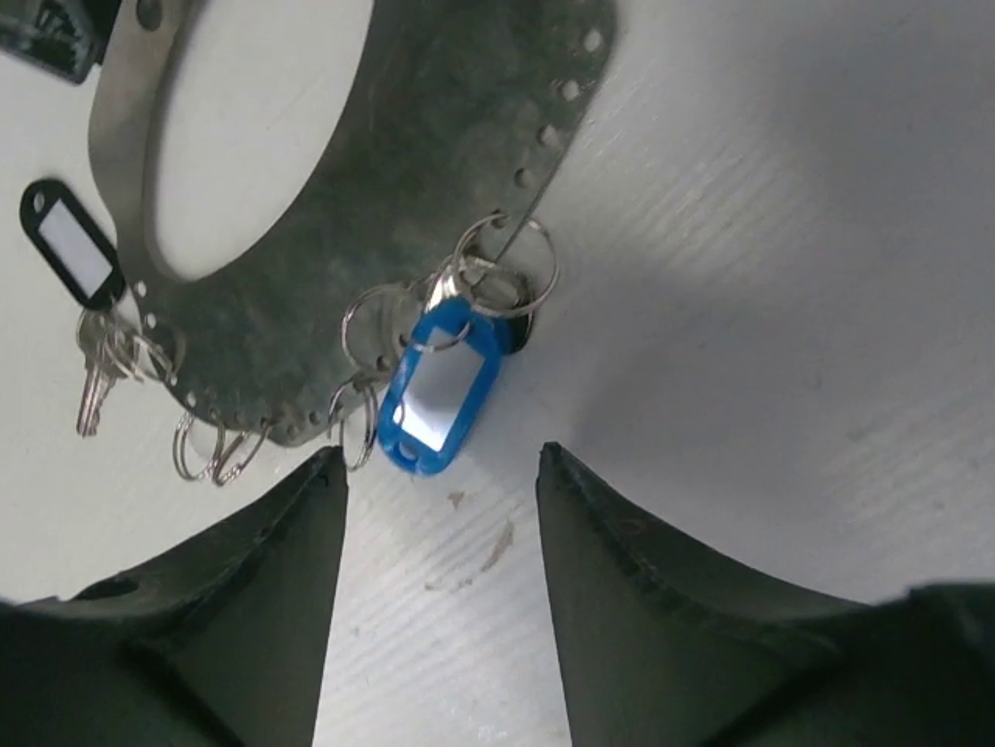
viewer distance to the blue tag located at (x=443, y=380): 15.9 centimetres
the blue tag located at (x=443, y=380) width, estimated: 2.2 centimetres
